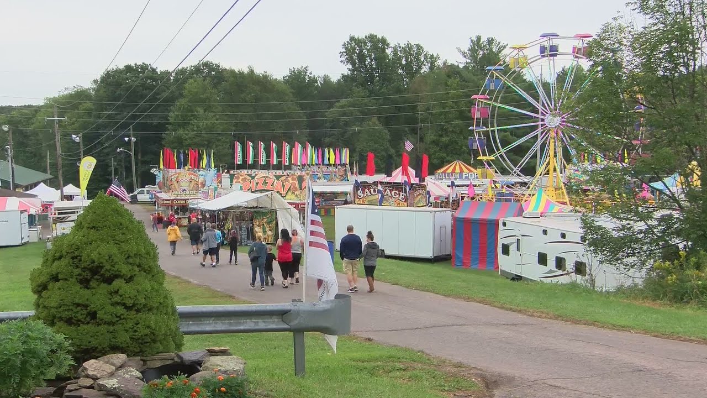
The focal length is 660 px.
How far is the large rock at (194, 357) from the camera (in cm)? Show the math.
Edge pixels: (177, 358), (208, 354)
Real span ≈ 26.9 cm
Apparent span = √((208 - 177)² + (358 - 354)²) = 31 px
Depth = focal length × real span / apparent span = 660 × 26.9 / 31 = 572.7 cm
